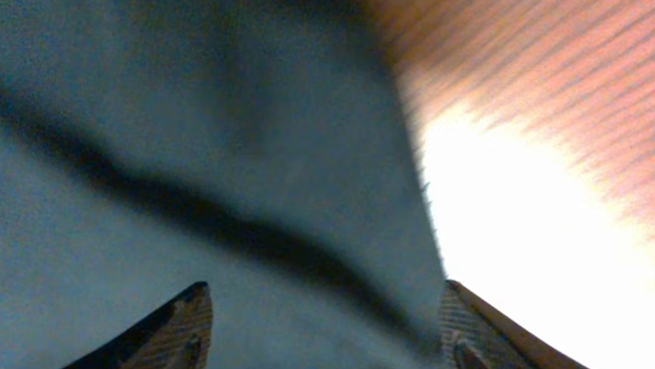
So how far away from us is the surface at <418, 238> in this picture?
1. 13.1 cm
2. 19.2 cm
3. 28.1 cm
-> 1
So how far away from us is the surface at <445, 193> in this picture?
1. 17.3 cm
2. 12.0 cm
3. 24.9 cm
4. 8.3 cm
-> 2
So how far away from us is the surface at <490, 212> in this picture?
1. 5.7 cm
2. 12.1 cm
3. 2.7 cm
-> 2
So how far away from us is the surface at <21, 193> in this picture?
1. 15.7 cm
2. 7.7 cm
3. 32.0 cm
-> 1
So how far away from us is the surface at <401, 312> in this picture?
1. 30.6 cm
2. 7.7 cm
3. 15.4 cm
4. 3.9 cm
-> 3
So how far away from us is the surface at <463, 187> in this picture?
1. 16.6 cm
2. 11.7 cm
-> 2
